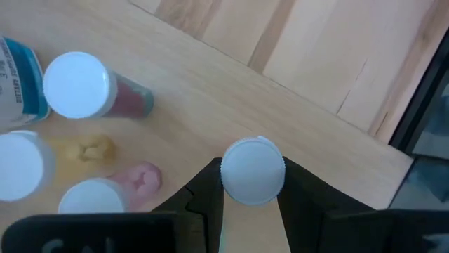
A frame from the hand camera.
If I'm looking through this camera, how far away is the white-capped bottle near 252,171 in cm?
Its depth is about 8.9 centimetres.
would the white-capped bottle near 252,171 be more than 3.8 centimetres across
No.
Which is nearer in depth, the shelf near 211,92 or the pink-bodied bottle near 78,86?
It looks like the pink-bodied bottle is nearer.
